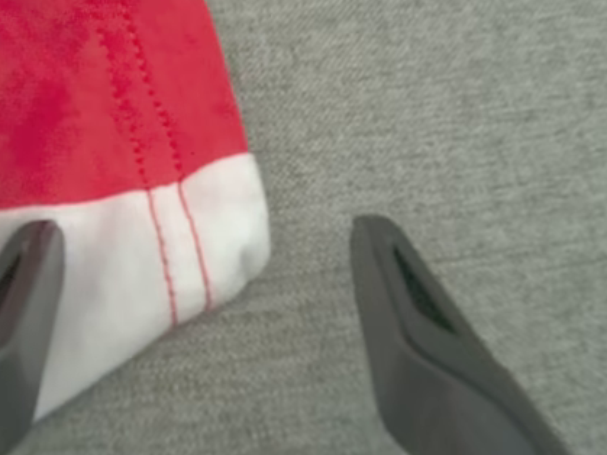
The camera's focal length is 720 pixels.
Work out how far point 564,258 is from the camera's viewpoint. roughly 12.5cm
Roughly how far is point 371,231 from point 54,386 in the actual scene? roughly 5.1cm
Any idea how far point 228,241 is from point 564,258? roughly 5.6cm
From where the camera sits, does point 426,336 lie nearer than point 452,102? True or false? true
